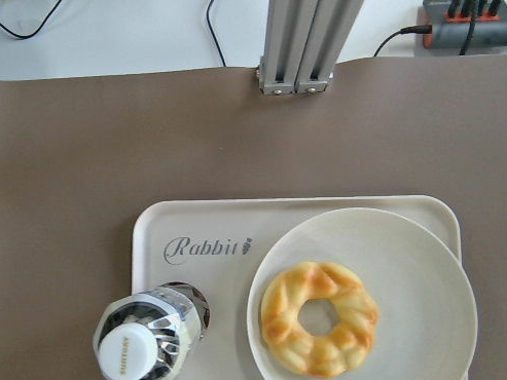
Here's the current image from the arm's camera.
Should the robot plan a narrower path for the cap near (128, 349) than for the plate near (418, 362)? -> yes
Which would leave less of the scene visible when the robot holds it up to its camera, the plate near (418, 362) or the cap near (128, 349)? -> the plate
